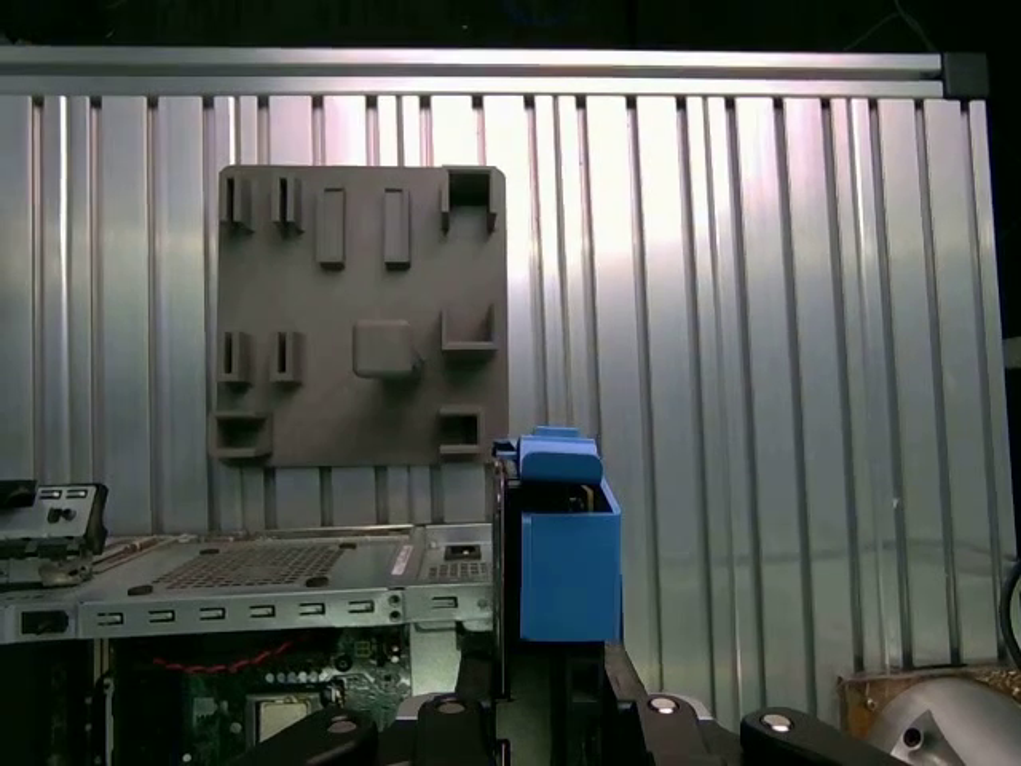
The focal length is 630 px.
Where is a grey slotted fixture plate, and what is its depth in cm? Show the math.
Pixel: (362, 286)
Endpoints: (358, 168), (358, 465)
Size in the image = 465 − 168 = 297 px
Actual size ≈ 21.4 cm
Distance = focal length × actual size ÷ size in the image = 630 × 21.4 ÷ 297 = 45.4 cm
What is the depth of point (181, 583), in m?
0.30
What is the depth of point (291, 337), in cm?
43.1
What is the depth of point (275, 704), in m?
0.42
